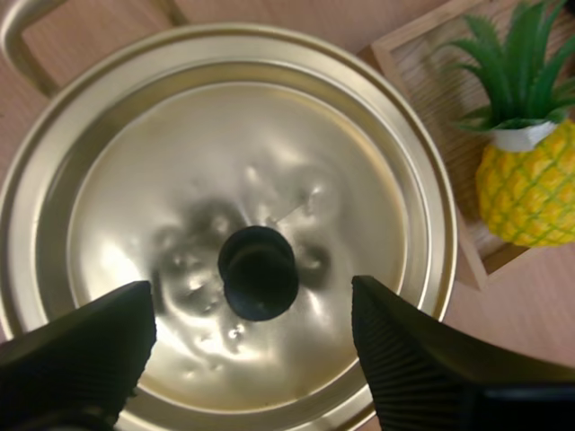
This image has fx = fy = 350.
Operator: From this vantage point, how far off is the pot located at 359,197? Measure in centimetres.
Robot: 14.0 cm.
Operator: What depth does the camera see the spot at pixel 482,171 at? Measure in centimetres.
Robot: 19.4 cm.
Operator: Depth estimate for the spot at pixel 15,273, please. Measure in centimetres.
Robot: 11.6 cm.
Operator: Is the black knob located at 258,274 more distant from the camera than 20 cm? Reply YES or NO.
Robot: NO.
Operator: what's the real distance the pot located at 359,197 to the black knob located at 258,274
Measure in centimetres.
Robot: 5.6 cm.
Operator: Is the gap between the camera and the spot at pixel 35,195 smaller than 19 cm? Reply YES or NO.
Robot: YES.
